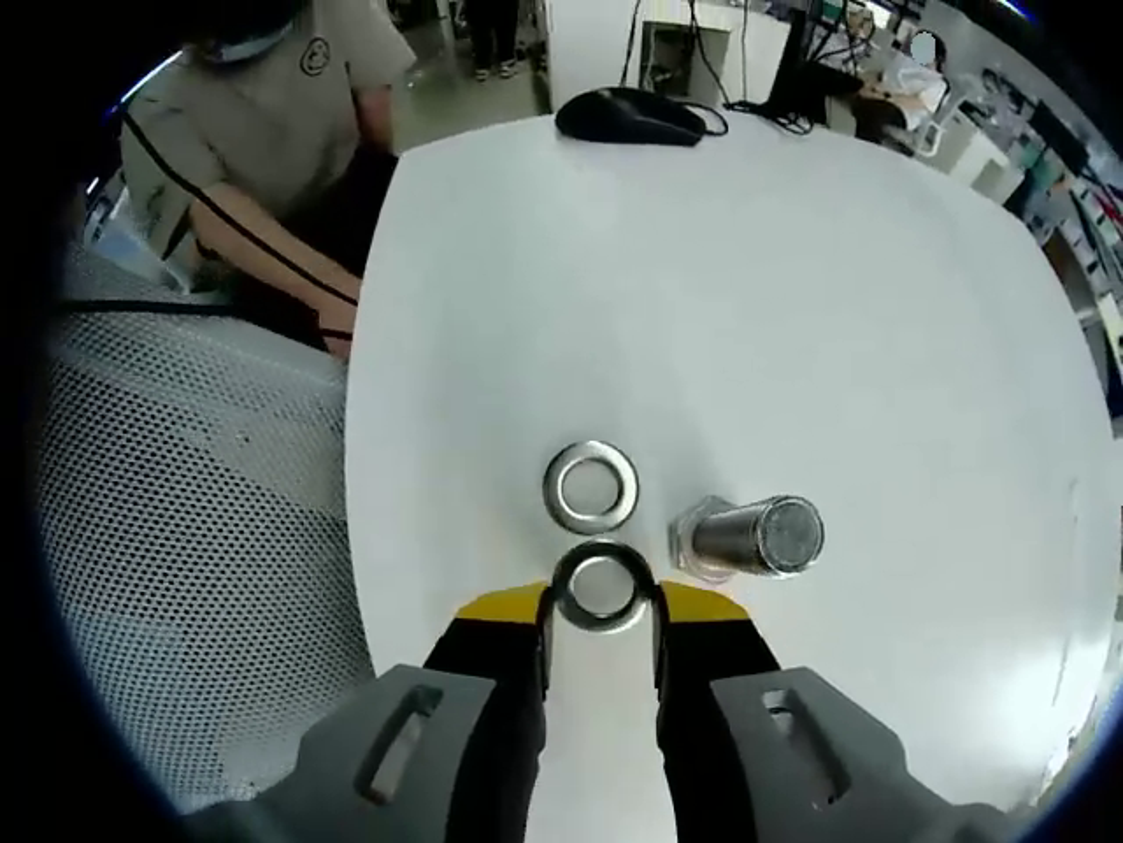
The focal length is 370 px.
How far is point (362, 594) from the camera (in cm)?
13.0
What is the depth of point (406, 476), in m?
0.15
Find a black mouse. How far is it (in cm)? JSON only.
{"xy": [606, 115], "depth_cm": 19.9}
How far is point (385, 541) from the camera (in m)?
0.14
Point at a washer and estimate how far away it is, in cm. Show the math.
Location: (583, 452)
Edge pixels: (544, 488), (637, 488)
Size in pixels = 637 - 544 = 93 px
Real size ≈ 3.6 cm
Depth = focal length × real size / size in pixels = 370 × 3.6 / 93 = 14.3 cm
